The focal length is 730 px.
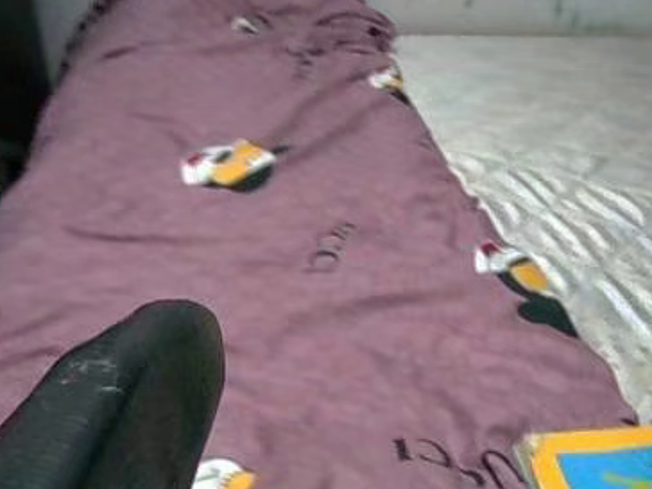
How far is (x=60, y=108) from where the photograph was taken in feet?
3.07

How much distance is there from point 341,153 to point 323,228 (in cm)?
17.1

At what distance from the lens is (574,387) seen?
429 mm

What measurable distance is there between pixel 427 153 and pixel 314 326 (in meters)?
0.36

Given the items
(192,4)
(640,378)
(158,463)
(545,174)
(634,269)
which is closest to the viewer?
(158,463)

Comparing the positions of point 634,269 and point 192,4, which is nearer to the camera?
point 634,269

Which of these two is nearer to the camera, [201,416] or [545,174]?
[201,416]

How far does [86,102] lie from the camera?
0.93 m

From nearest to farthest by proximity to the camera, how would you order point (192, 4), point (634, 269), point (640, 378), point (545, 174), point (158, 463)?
point (158, 463) < point (640, 378) < point (634, 269) < point (545, 174) < point (192, 4)

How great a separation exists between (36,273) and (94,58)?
54.2cm

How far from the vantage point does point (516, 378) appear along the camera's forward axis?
432mm

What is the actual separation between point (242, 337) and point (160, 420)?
0.41m

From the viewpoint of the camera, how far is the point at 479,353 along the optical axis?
0.46m

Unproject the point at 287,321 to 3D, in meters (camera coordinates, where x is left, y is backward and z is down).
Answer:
(0.026, -0.502, 0.053)

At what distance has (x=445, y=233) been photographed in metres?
0.61

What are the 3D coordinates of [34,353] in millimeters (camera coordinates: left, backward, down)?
(184, -483, 70)

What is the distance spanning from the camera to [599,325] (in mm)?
534

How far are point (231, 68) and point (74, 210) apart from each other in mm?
393

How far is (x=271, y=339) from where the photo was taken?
48.3 centimetres

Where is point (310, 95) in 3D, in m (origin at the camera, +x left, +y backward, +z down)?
(0.017, -0.934, -0.186)

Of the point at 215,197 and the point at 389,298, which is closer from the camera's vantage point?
the point at 389,298

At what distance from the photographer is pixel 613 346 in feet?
1.67

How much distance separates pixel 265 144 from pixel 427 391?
0.46m
